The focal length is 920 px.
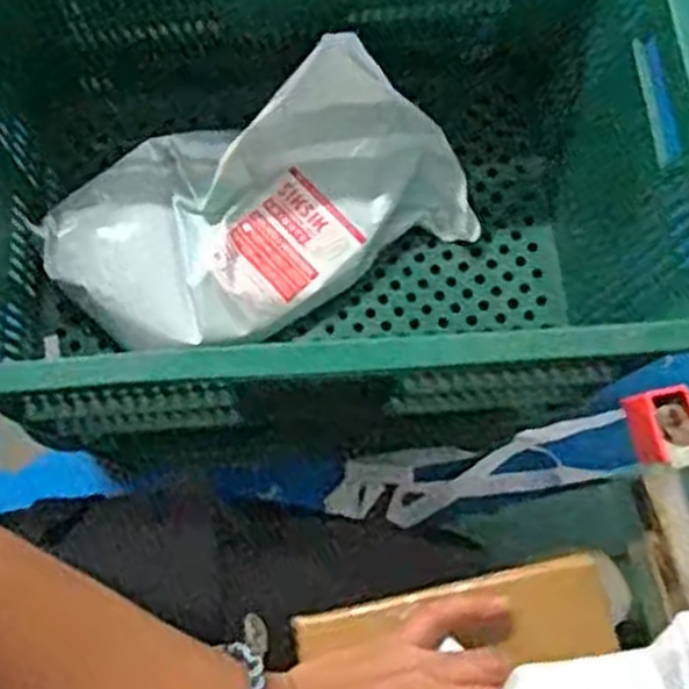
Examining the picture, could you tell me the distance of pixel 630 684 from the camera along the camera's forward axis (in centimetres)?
32.8

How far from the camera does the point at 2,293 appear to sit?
711 millimetres

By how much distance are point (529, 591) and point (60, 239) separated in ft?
1.602

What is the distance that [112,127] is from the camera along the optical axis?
85.0cm

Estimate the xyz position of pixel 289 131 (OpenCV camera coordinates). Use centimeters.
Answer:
(-4.8, -18.3, 76.6)

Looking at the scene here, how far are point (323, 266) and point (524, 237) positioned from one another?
0.632 feet

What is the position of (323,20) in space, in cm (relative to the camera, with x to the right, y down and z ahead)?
(-1.9, -28.5, 77.5)

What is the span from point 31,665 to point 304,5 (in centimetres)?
56.6

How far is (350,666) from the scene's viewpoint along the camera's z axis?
0.480 metres

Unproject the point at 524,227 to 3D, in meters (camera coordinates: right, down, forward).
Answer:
(0.163, -0.112, 0.860)

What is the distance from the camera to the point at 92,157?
0.866 meters

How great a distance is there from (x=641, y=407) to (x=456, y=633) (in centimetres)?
15.2

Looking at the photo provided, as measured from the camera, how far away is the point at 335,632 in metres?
0.499

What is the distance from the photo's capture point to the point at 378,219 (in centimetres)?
81.8

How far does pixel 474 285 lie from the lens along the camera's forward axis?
2.802 feet

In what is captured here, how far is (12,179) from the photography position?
739 mm
